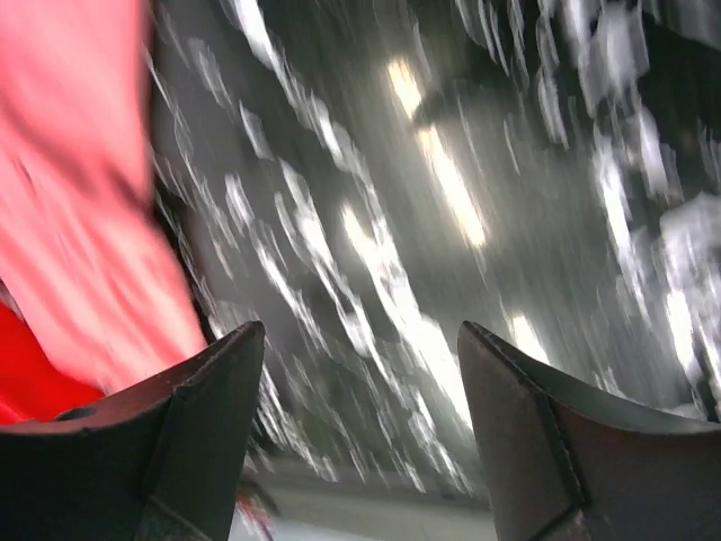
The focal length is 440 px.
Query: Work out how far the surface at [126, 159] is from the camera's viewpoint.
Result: 23.8cm
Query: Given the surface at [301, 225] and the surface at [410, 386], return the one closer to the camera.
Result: the surface at [301, 225]
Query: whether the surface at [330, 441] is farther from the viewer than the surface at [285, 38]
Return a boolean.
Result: true
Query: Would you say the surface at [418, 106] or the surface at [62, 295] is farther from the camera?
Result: the surface at [62, 295]
